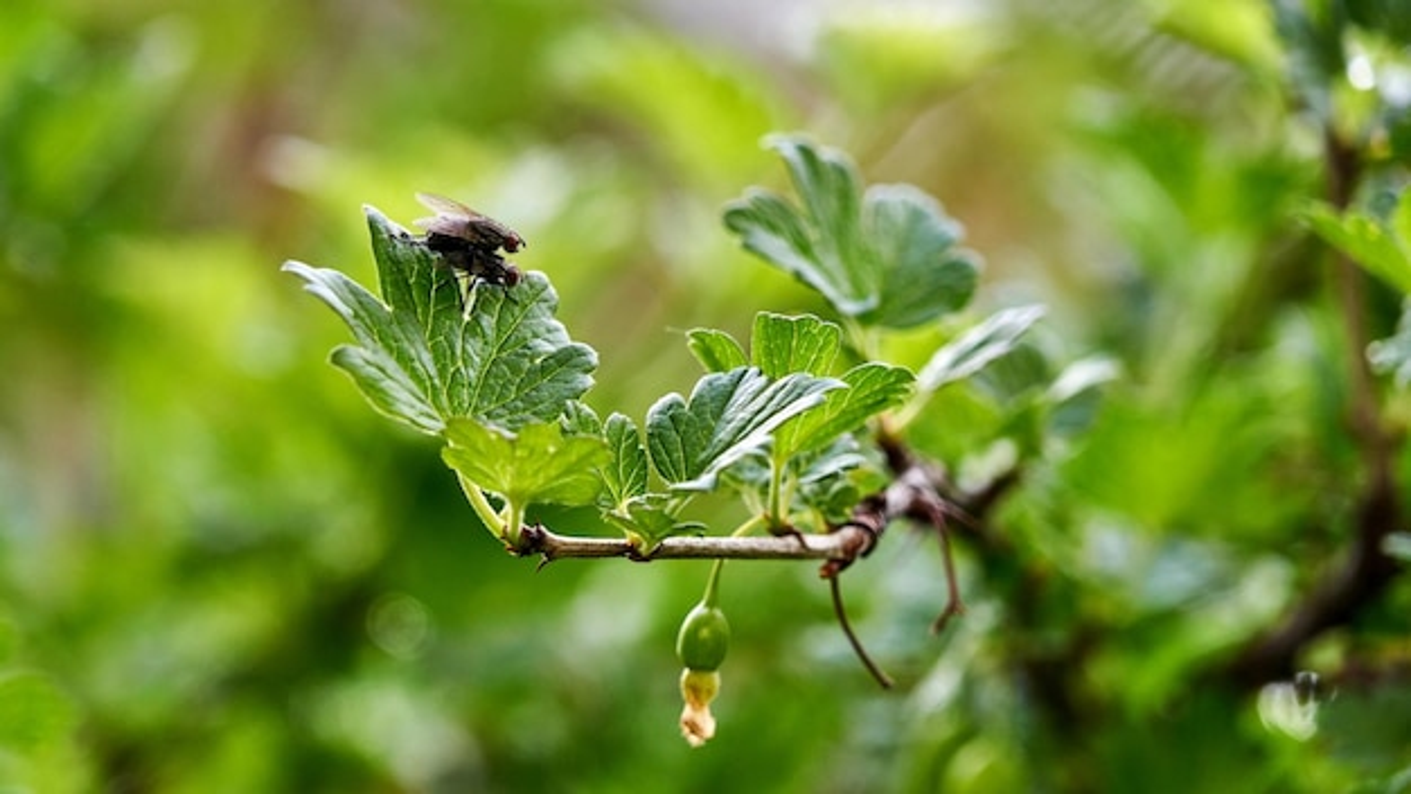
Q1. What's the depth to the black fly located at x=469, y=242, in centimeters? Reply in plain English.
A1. Looking through the camera, the black fly located at x=469, y=242 is about 13.6 cm away.

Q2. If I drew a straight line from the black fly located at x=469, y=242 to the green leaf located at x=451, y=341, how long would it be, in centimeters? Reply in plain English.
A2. The black fly located at x=469, y=242 and the green leaf located at x=451, y=341 are 0.7 cm apart.

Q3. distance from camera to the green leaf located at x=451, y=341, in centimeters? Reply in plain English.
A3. The green leaf located at x=451, y=341 sits 13.3 cm from the camera.

